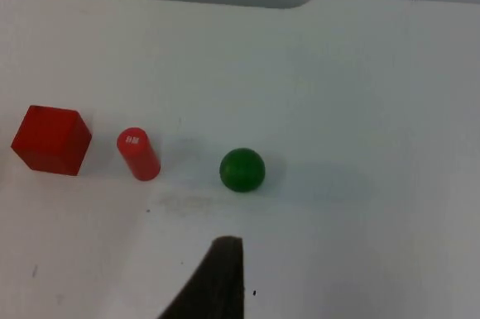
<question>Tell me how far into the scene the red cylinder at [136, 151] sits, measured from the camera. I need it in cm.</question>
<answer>It's roughly 46.4 centimeters from the lens.</answer>
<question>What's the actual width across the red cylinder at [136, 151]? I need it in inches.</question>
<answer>I'd put it at 1.0 inches.</answer>
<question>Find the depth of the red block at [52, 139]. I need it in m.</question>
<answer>0.481 meters or so.</answer>
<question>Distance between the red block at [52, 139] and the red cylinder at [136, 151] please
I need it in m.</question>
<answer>Roughly 0.086 meters in a straight line.</answer>
